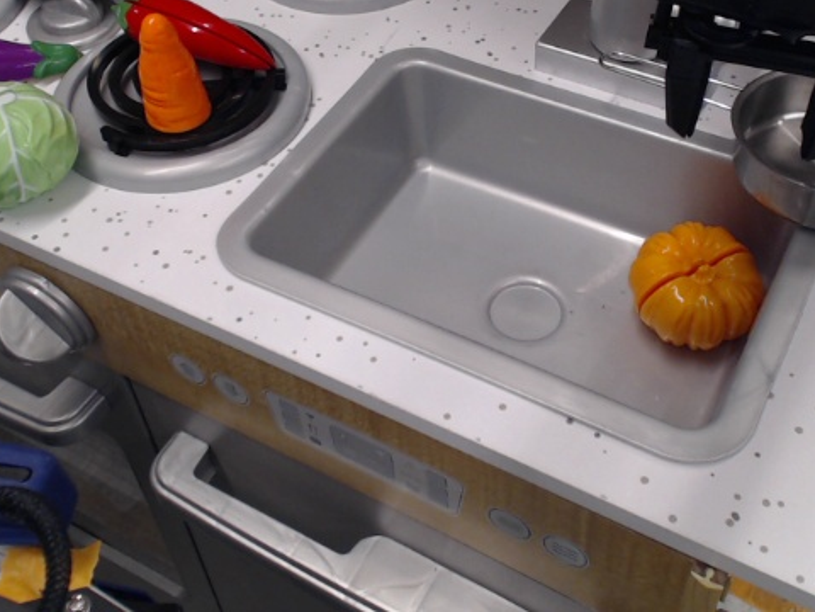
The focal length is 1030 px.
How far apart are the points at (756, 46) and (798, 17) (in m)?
0.025
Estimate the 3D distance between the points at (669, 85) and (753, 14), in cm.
4.6
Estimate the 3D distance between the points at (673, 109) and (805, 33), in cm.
6.3
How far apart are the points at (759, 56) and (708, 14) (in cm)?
2.7
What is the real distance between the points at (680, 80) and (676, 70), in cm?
0.5
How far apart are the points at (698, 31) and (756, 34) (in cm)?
2.5
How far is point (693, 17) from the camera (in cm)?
40.3
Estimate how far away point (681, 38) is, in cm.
40.1
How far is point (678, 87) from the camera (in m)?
0.416
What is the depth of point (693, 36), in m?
0.401
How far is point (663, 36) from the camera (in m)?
0.411
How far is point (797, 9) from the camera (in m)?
0.380
